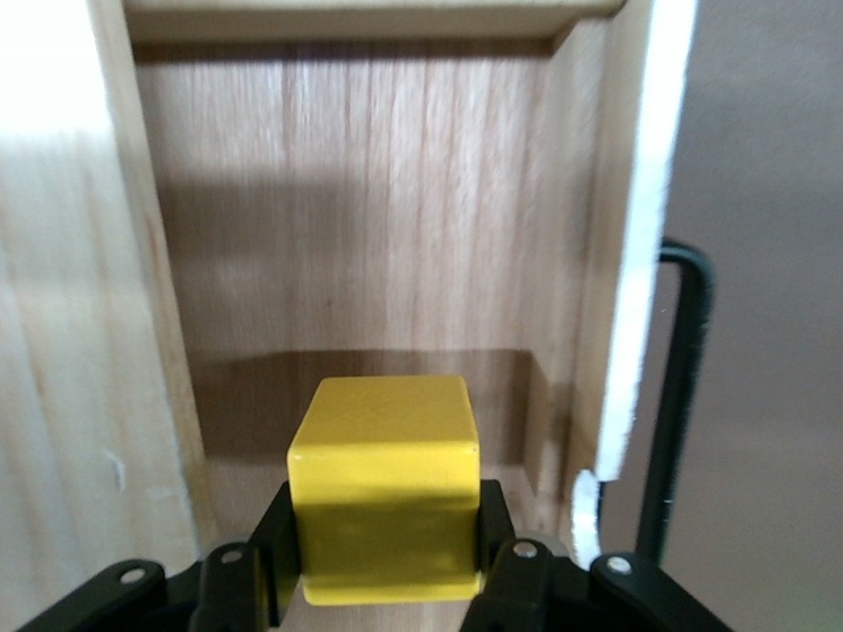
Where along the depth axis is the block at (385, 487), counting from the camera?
about 13.2cm

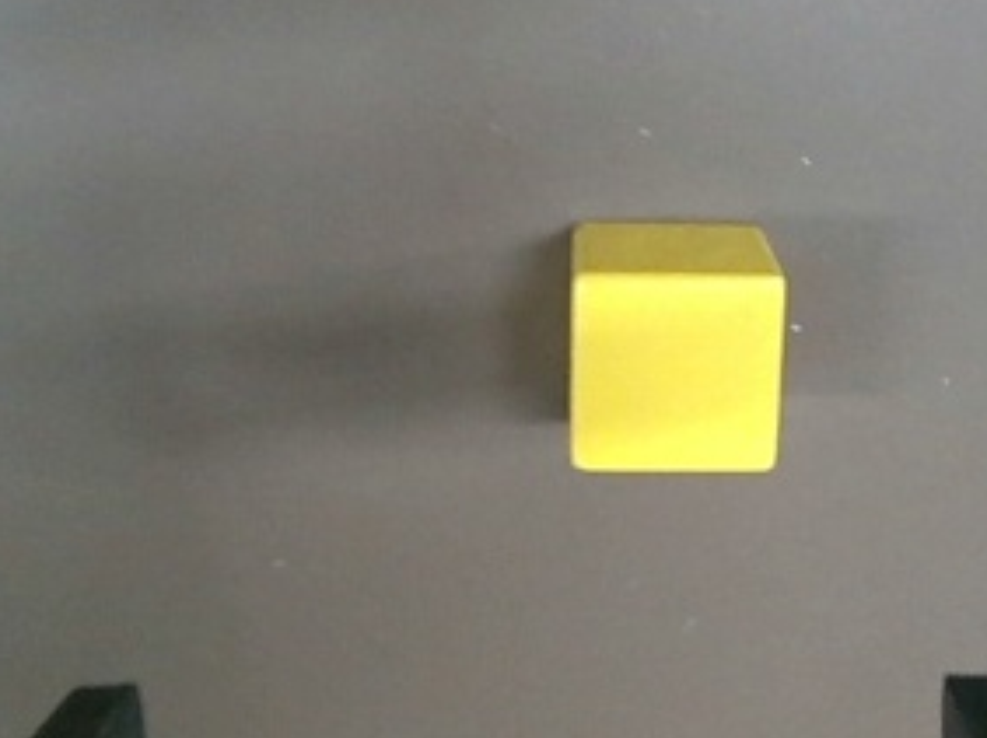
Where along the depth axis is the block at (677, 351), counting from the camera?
about 32.9cm

